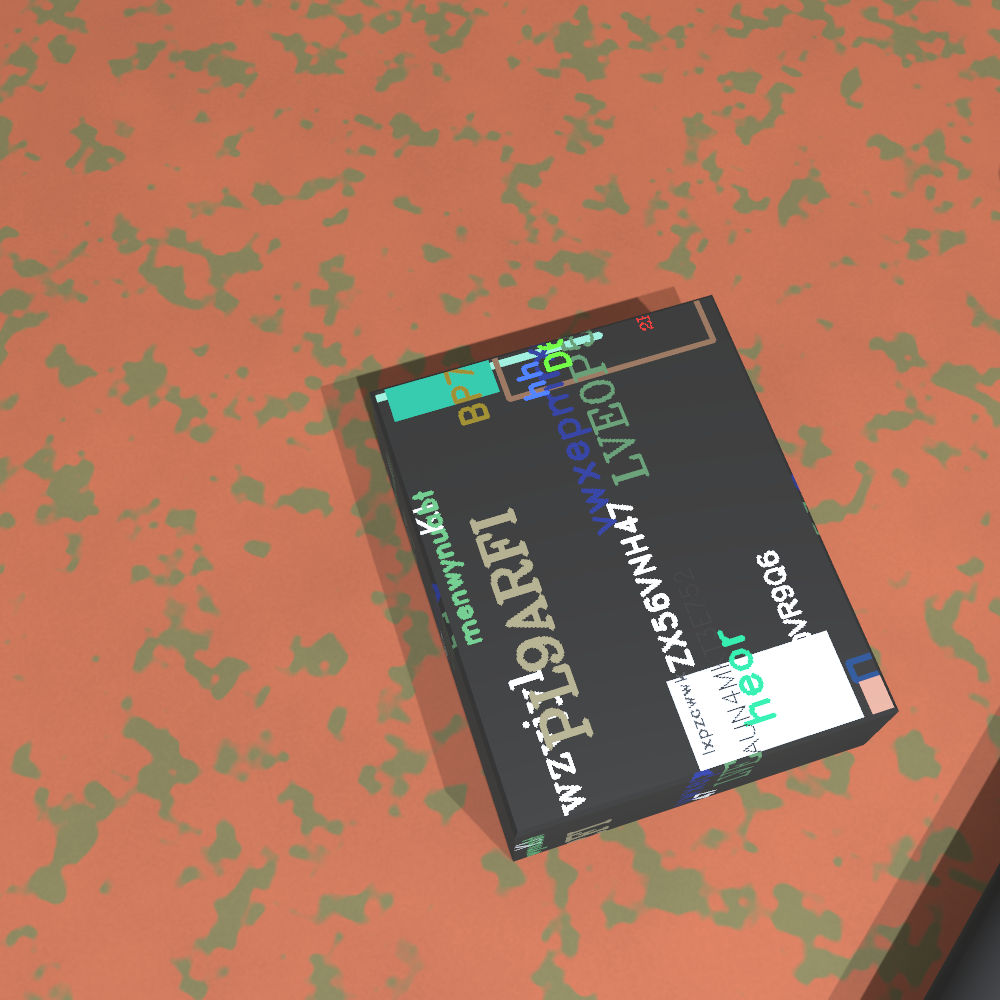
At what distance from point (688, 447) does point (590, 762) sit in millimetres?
64

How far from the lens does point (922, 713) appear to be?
0.27 meters

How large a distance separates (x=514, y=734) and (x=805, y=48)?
0.19 metres

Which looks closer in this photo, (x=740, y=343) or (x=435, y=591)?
(x=435, y=591)

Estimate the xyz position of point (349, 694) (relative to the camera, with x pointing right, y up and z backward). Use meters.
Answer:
(-0.030, -0.039, -0.276)

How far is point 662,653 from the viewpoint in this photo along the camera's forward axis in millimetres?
251

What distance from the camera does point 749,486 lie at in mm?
264

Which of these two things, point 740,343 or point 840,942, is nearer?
point 840,942

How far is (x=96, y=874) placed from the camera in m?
0.26

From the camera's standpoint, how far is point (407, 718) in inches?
10.78

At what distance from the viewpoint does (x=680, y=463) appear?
0.27m

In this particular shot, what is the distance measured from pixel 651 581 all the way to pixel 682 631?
1.1cm

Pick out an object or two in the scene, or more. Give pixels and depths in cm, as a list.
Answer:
- box (624, 575): 25.7 cm

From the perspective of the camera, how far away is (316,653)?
0.28m

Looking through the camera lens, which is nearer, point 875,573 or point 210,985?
point 210,985

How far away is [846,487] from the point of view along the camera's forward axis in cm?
29.4

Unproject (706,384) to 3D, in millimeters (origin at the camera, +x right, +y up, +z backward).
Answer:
(40, 23, -272)

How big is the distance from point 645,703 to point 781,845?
4.4 cm
